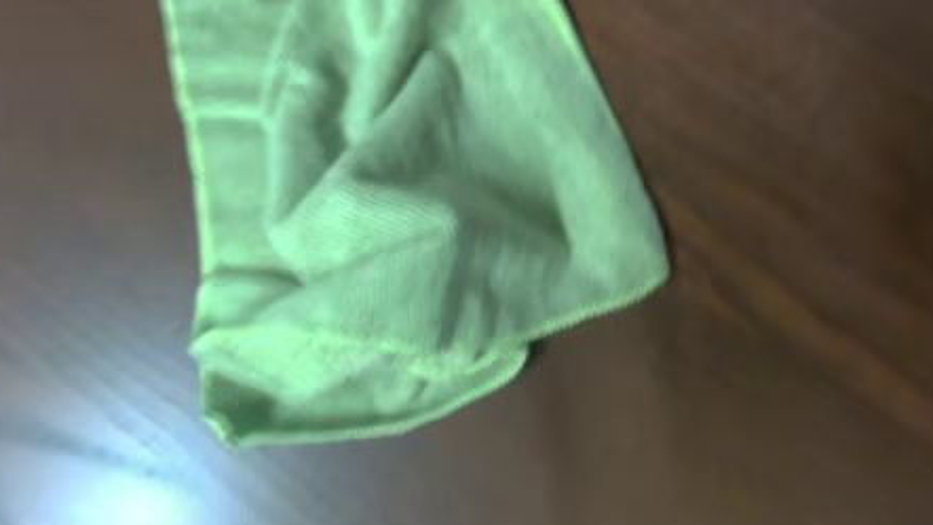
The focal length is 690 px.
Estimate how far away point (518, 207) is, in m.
0.286
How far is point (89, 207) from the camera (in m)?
0.292
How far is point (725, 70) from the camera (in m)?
0.286
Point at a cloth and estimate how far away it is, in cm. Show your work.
Pixel: (402, 218)
Edge pixels: (197, 217), (641, 176)
Size in pixels = sqrt((641 - 197)^2 + (217 - 176)^2) = 446 px
Actual size ≈ 18.5 cm
Distance from the camera = focal length * actual size / size in pixels = 690 * 18.5 / 446 = 28.6 cm
